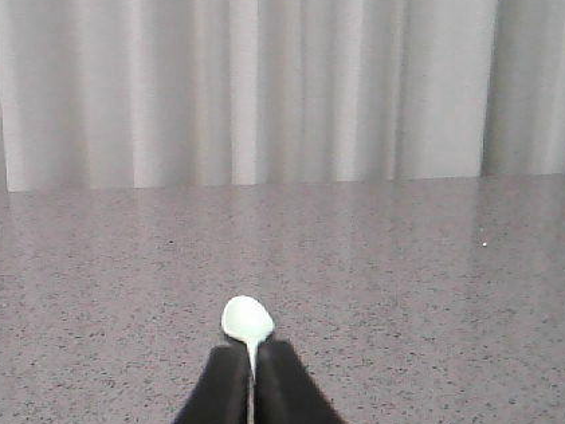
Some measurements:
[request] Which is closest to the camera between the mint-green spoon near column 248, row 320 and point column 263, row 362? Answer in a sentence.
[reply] The closer one is point column 263, row 362.
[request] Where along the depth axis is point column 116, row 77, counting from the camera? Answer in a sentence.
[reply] I'd estimate 30.0 in.
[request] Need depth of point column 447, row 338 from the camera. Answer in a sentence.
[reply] I'd say 16.6 in.
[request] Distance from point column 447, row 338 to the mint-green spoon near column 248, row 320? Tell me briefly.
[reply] Around 4.9 in.
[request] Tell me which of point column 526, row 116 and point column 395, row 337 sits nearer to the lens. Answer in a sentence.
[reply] Point column 395, row 337 is nearer the lens.
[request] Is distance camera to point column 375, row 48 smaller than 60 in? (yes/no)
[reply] Yes.
